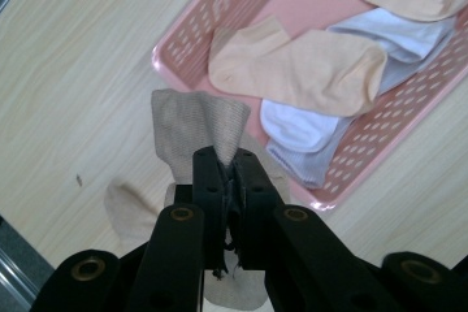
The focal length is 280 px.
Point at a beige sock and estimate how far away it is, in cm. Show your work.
Position in the image: (317, 72)
Edges: (212, 48), (379, 83)
Apparent size = √((379 − 212)² + (83 − 48)²) = 171 px
Physical size ≈ 17.5 cm
Depth = focal length × physical size ÷ apparent size = 280 × 17.5 ÷ 171 = 28.7 cm
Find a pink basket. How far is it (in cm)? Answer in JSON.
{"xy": [382, 126], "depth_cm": 26.4}
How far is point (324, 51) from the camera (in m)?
0.29
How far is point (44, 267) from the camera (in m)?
1.08
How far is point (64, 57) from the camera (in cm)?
34.9
